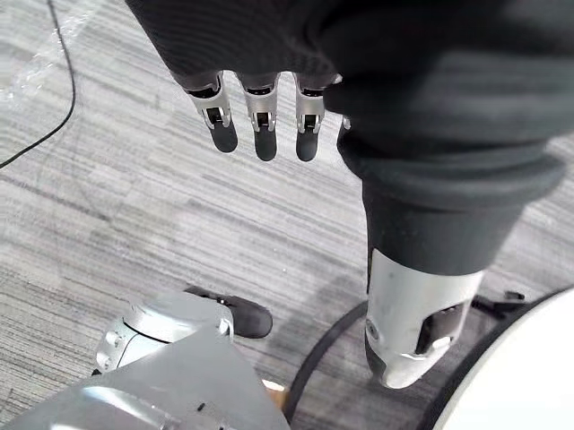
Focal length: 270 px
<question>Between pixel (65, 137) and pixel (36, 321), what's closest to the camera? Tell me briefly.</question>
<answer>In the depth comparison of pixel (65, 137) and pixel (36, 321), the closer one is pixel (36, 321).</answer>
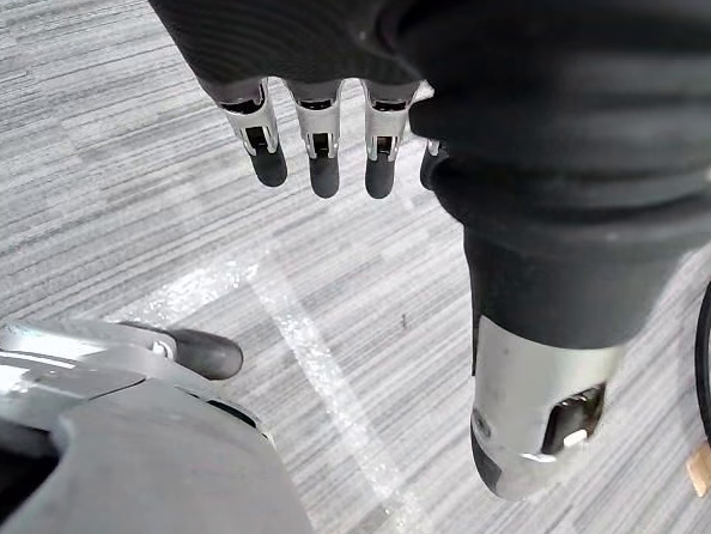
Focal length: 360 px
<question>Between pixel (201, 441) and pixel (194, 255), what's closest to the camera? Tell me briefly.</question>
<answer>In the depth comparison of pixel (201, 441) and pixel (194, 255), the closer one is pixel (201, 441).</answer>
